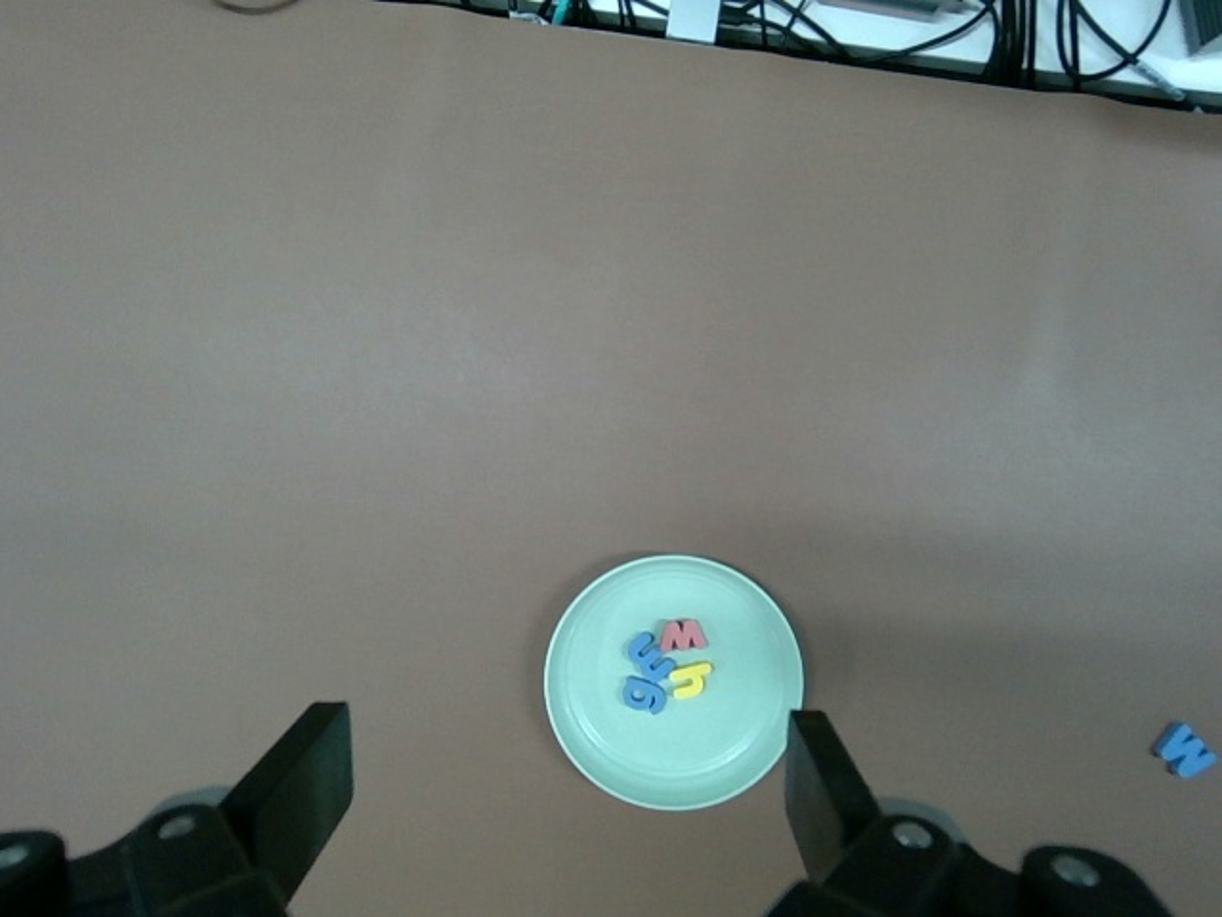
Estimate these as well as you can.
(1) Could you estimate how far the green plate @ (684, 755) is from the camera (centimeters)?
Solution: Roughly 58.9 centimeters from the viewpoint.
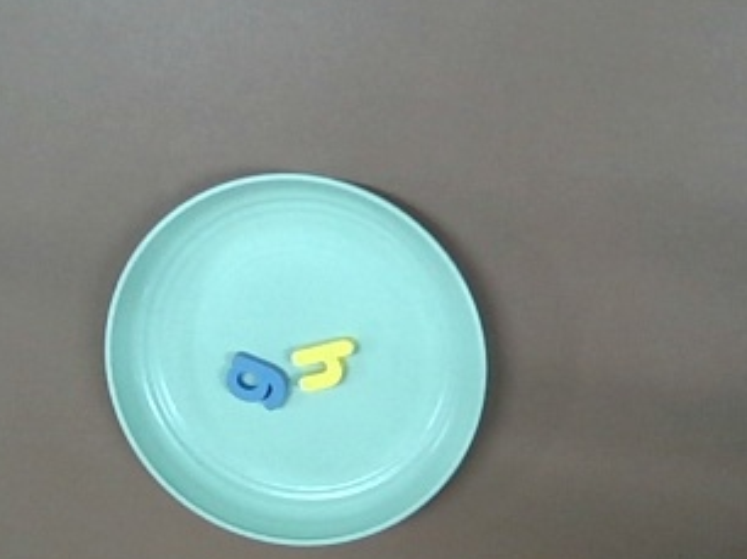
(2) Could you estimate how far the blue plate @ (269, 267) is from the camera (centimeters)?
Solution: Roughly 49.9 centimeters from the viewpoint.
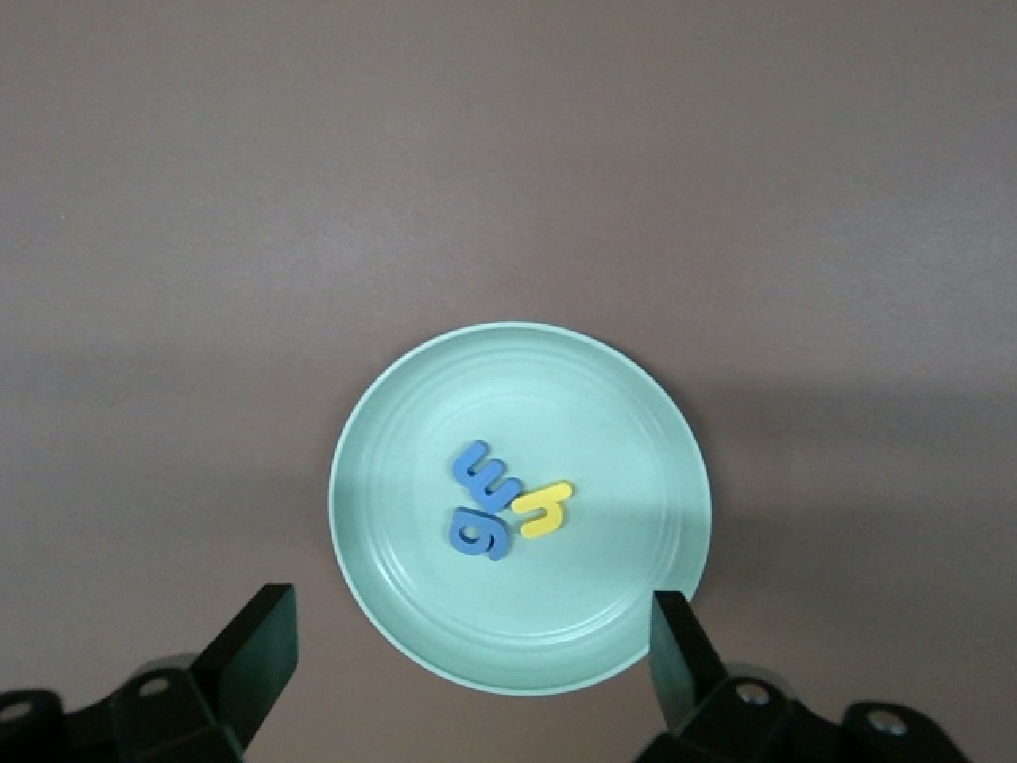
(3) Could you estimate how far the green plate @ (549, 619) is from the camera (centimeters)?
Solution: Roughly 34.2 centimeters from the viewpoint.
